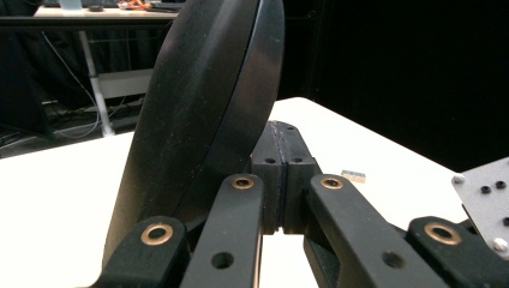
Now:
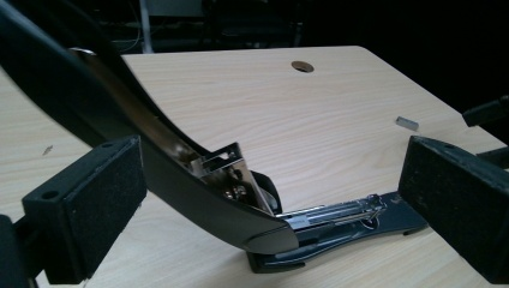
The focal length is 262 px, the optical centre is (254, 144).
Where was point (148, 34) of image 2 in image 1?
[105, 116]
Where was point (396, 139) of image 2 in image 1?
hidden
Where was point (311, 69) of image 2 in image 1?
hidden
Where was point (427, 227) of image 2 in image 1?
out of view
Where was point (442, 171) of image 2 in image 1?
on the gripper
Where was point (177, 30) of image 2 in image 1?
[138, 107]
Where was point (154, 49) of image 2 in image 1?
[114, 130]
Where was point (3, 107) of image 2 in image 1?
out of view
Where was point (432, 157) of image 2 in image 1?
on the gripper
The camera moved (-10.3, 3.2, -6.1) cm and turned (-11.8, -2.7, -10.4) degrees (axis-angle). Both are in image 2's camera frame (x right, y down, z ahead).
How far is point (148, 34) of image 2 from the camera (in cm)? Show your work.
Match in image 1: (105, 116)
Lens distortion: small
Without the rotation = (105, 116) rotated by (11.8, 2.7, 10.4) degrees = (126, 34)
Disparity in x = 126 - 148 = -22 px
Pixels from centre = 126 - 254 = -128 px
Depth = (focal length * move right - pixels from centre * move ahead) / disparity = (262 * (-10.3) - (-128) * (-6.1)) / (-22) = (-2698.6 - 780.8) / (-22) = -3479.4 / (-22) = 158.2 cm
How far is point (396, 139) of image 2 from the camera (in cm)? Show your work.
Match in image 1: hidden, so can't triangulate
Depth by eye ~ 42.4 cm
